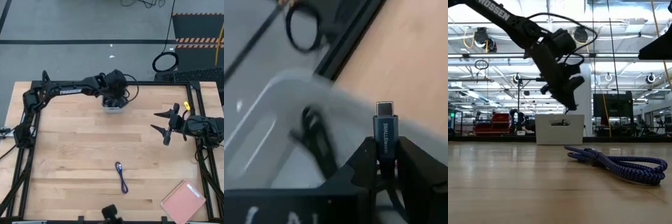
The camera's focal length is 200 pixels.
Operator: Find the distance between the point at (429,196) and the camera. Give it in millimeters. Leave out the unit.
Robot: 55
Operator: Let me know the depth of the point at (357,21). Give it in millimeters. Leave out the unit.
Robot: 236
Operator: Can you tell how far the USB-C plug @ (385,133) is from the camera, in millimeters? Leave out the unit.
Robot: 87
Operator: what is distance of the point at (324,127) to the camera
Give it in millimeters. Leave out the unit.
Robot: 212
